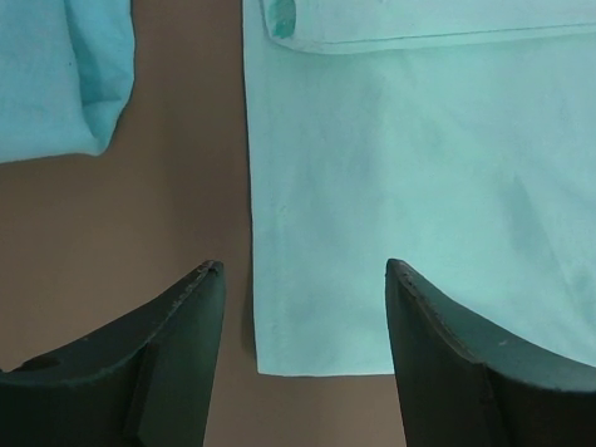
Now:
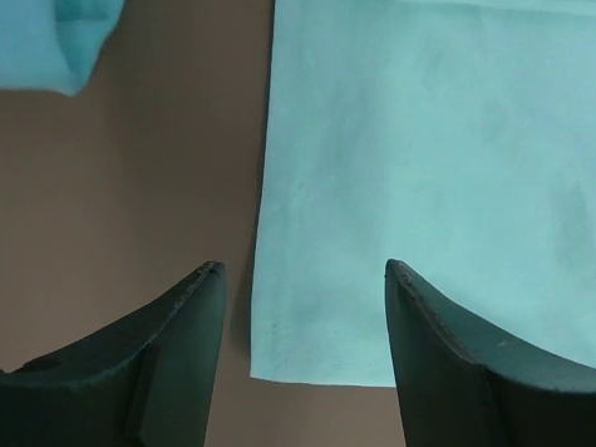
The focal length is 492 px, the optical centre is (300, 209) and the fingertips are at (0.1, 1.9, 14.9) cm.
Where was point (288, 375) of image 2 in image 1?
[290, 369]
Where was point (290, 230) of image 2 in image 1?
[279, 245]
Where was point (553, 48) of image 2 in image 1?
[473, 72]
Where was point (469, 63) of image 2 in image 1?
[404, 94]
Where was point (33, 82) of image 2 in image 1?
[68, 148]
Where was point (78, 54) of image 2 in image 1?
[100, 126]
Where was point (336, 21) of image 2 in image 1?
[292, 78]
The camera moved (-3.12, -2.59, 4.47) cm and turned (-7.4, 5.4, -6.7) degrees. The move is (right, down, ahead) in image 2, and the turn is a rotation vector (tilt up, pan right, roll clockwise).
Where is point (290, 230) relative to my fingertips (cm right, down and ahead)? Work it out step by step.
Same point in image 1: (279, 245)
Lens distortion: small
Without the rotation = (279, 245) rotated by (7.4, -5.4, 6.7) degrees = (232, 176)
Disparity in x = 232 - 290 = -58 px
Pixels from centre = 232 - 300 = -68 px
Depth = (focal length * move right - pixels from centre * move ahead) / disparity = (492 * (-3.12) - (-68) * 4.47) / (-58) = (-1535.04 - (-303.96)) / (-58) = -1231.08 / (-58) = 21.2 cm
Right of the camera = (x - centre x) * depth / focal length = (290 - 300) * 21.2 / 492 = -0.4 cm
Down from the camera = (y - centre y) * depth / focal length = (230 - 209) * 21.2 / 492 = 0.9 cm
Offset = (right, down, depth) - fingertips = (-0.4, 0.9, 21.2) - (0.1, 1.9, 14.9) = (-0.5, -1.0, 6.3) cm
Would closing now pinch that exact spot? no
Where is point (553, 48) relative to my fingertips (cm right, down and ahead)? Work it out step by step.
Same point in image 1: (473, 72)
Lens distortion: small
Without the rotation = (473, 72) rotated by (7.4, -5.4, 6.7) degrees = (447, 25)
Disparity in x = 447 - 553 = -106 px
Pixels from centre = 447 - 300 = 147 px
Depth = (focal length * move right - pixels from centre * move ahead) / disparity = (492 * (-3.12) - 147 * 4.47) / (-106) = (-1535.04 - 657.09) / (-106) = -2192.13 / (-106) = 20.7 cm
Right of the camera ≈ 10.8 cm
Down from the camera ≈ -6.9 cm
Offset = (right, down, depth) - fingertips = (10.8, -6.9, 20.7) - (0.1, 1.9, 14.9) = (10.7, -8.8, 5.8) cm
Would closing now pinch that exact spot? no
